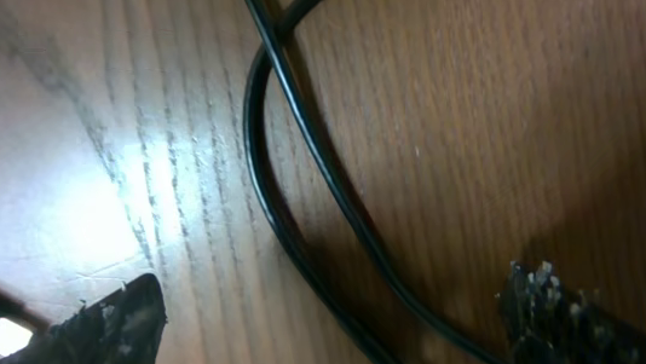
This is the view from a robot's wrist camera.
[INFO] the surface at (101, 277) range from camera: 6 in.
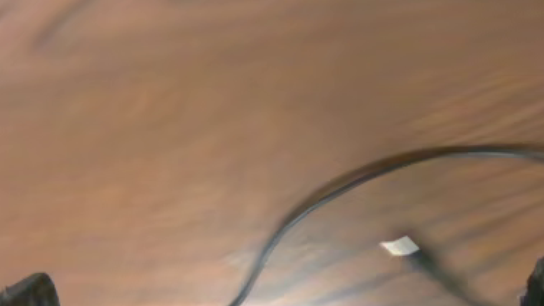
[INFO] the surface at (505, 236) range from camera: 12 in.
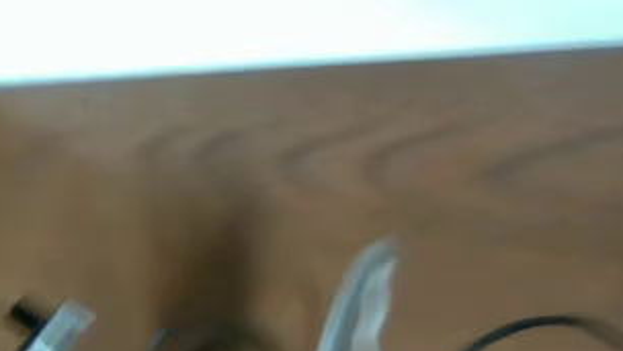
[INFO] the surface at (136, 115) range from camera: 31 in.
